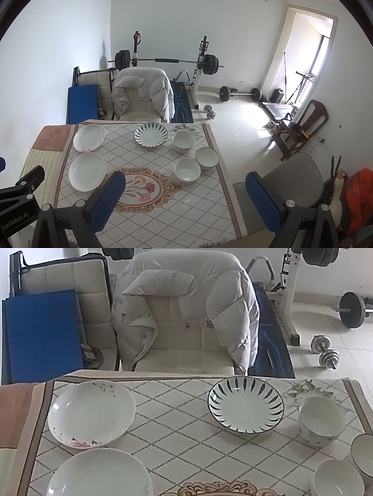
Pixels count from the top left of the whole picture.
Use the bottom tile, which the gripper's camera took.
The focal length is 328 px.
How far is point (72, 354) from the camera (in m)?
1.245
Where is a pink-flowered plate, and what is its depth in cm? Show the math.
Position in the image: (90, 414)
Edges: (46, 422), (136, 406)
Span in pixels = √((136 − 46)² + (422 − 406)²) = 91 px
Real span ≈ 21.4 cm
Depth = focal length × real span ÷ span in pixels = 328 × 21.4 ÷ 91 = 77.1 cm
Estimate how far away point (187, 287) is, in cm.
116.6
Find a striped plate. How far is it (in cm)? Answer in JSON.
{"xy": [246, 403], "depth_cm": 76.4}
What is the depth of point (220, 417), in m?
0.736
